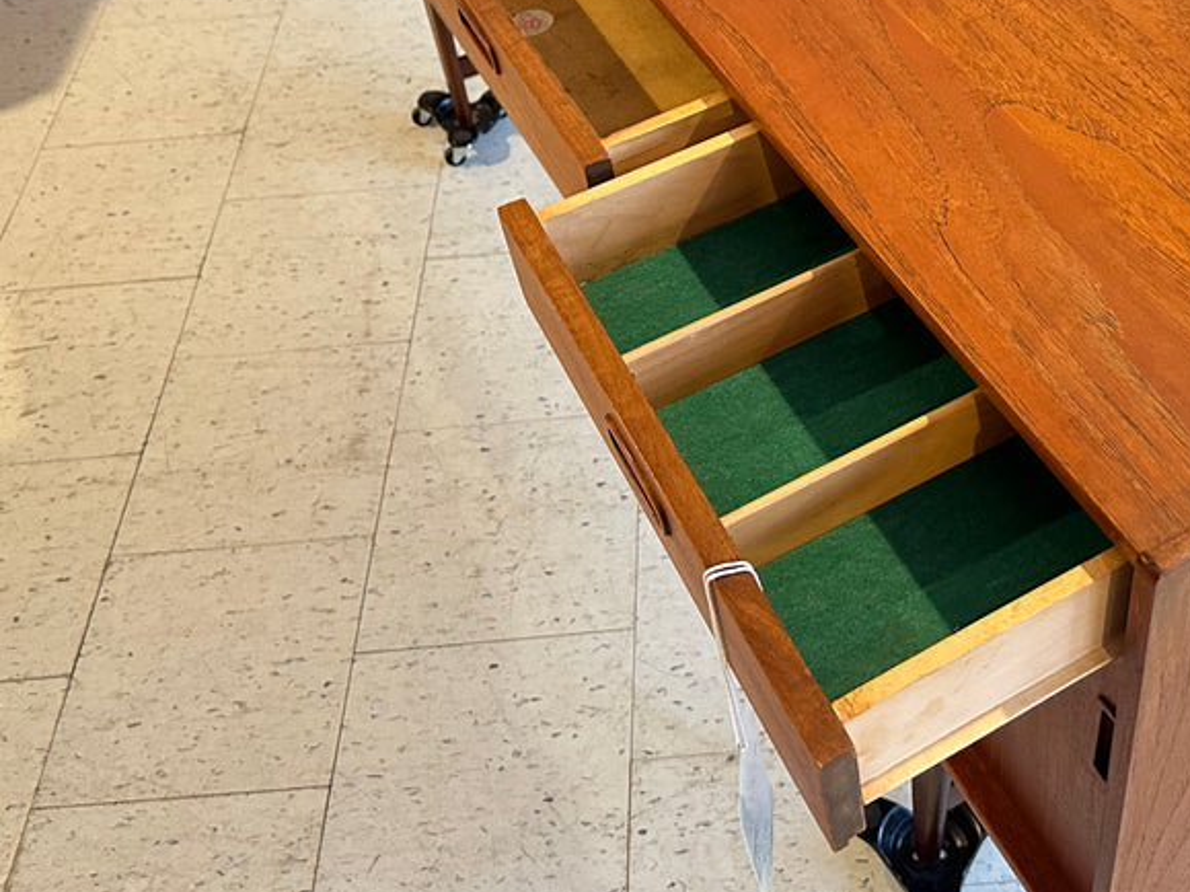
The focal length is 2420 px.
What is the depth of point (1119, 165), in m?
1.267
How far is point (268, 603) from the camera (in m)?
1.860
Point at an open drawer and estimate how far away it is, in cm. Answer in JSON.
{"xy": [816, 471], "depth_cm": 124.8}
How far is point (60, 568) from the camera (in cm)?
189.5
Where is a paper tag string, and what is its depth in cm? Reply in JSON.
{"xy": [745, 745], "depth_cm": 131.5}
